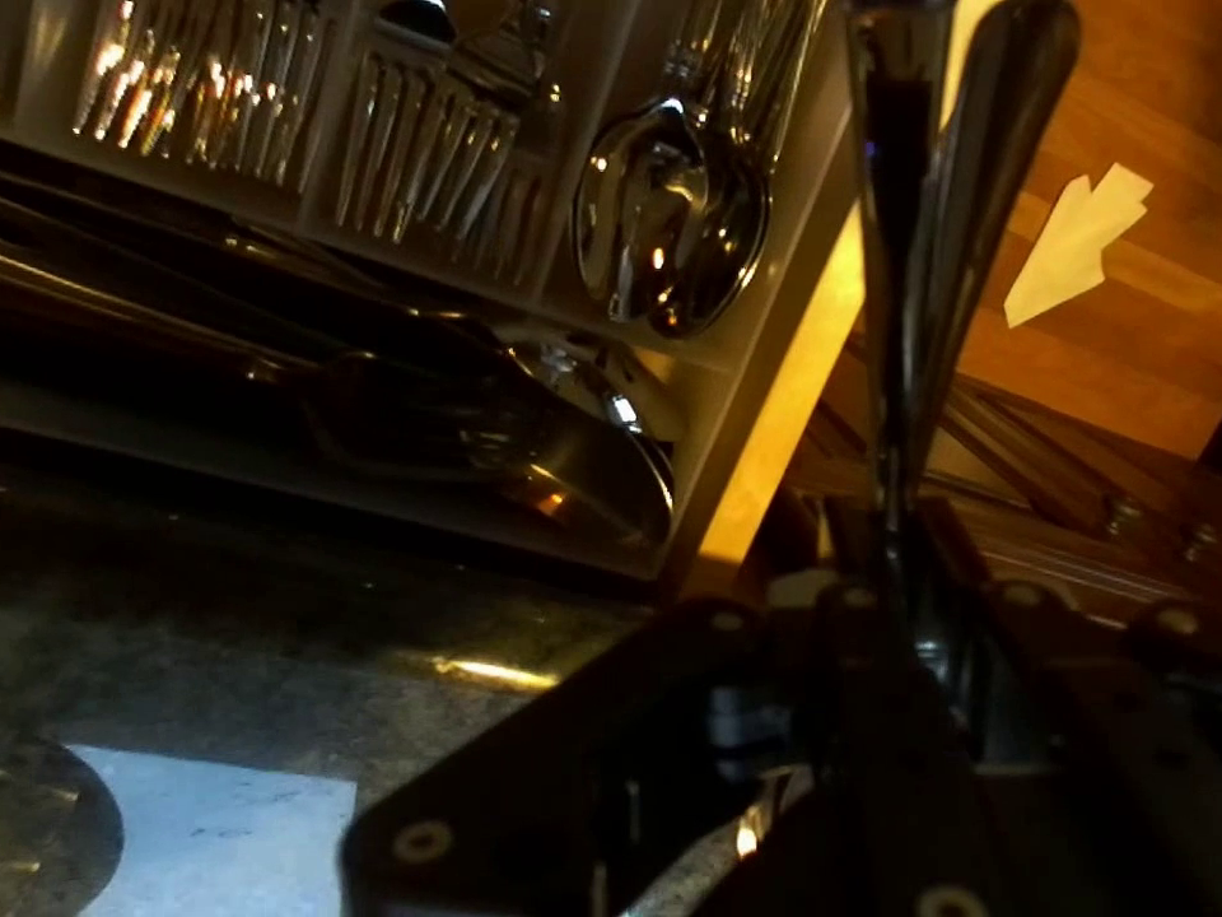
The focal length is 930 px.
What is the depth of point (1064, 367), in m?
1.241
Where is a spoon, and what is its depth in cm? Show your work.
Position in the image: (644, 182)
Edge pixels: (602, 134), (706, 175)
Span in pixels = sqrt((706 - 602)^2 + (175 - 134)^2) = 112 px
Actual span: about 3.5 cm
Depth = focal length * actual span / span in pixels = 930 * 3.5 / 112 = 29.1 cm
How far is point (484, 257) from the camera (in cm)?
29.3
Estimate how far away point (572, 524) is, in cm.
32.2
